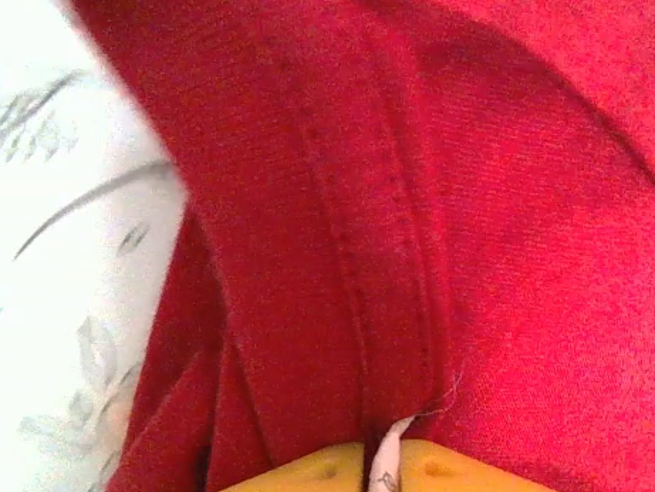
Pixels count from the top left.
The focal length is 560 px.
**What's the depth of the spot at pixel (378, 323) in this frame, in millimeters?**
91 mm

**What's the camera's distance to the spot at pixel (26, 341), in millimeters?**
86 mm

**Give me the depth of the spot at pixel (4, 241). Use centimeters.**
8.3 cm

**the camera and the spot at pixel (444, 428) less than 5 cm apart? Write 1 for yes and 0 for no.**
0

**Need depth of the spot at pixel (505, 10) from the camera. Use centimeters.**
9.6 cm

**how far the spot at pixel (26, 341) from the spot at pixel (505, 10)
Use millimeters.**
95 mm

